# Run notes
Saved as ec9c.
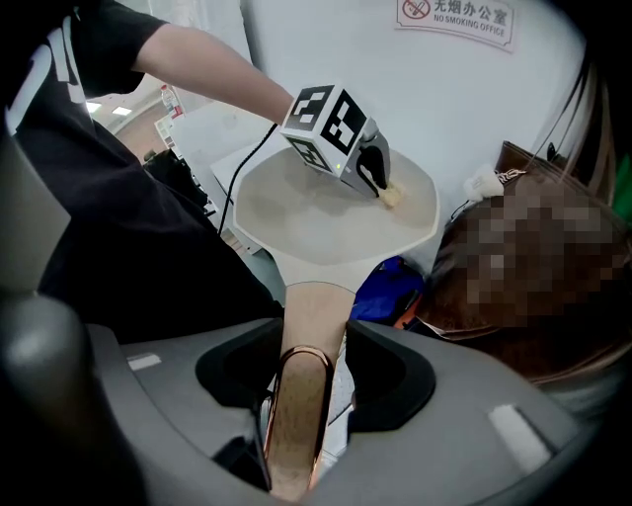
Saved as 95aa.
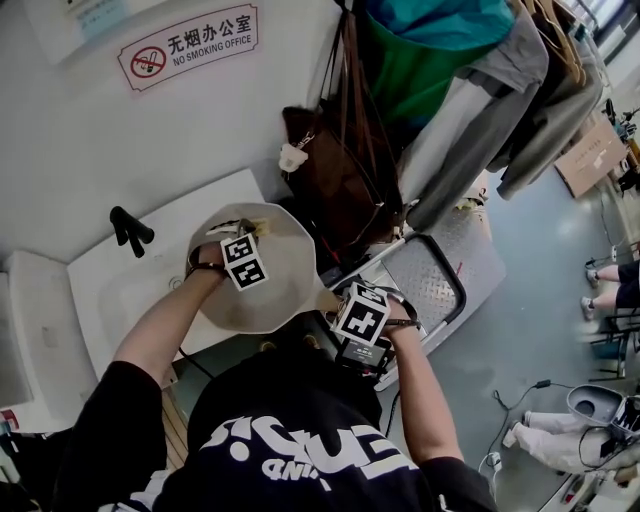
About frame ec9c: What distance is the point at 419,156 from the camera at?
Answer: It's about 32.5 cm away.
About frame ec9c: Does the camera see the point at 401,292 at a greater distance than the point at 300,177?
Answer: yes
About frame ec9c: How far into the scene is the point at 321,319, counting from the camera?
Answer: 9.6 cm.
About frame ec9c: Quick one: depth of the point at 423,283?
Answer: 48.7 cm, roughly.
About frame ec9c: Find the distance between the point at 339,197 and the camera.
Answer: It's roughly 30.3 cm from the lens.
